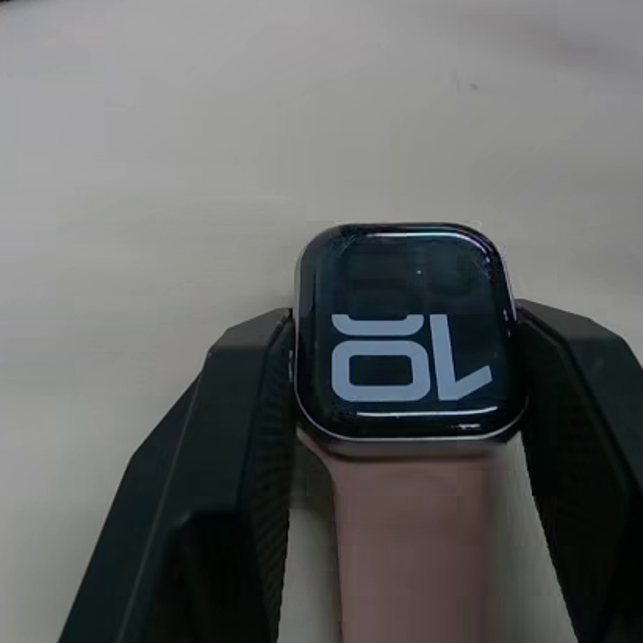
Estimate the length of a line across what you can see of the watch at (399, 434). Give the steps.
True size: about 3.0 cm
Edges: (299, 434), (512, 434)
Apparent size = 512 - 299 = 213 px
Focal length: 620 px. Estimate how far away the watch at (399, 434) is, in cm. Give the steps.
Depth = focal length * true size / apparent size = 620 * 3.0 / 213 = 8.7 cm
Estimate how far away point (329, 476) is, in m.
0.10
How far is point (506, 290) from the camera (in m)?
0.10
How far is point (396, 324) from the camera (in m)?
0.09
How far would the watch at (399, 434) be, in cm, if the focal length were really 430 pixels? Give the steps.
Depth = focal length * true size / apparent size = 430 * 3.0 / 213 = 6.1 cm
